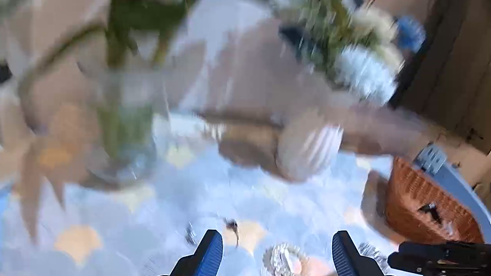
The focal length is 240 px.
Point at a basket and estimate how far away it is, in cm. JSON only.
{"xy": [412, 189], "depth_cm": 48.3}
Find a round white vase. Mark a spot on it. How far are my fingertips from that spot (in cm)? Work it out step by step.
Where the fingertips would meet: pixel (279, 234), depth ≈ 13.1 cm
Round white vase: pixel (308, 144), depth ≈ 33.5 cm
Forward = object depth - fingertip depth = 33.5 - 13.1 = 20.4 cm
Right of the fingertips ≈ 4.1 cm
Down from the fingertips ≈ -7.4 cm
Total distance = √(forward² + right² + down²) = √(20.4² + 4.1² + (-7.4)²) = 22.1 cm
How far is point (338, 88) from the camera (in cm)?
27.9
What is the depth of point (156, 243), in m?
0.221
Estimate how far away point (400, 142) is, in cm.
66.3
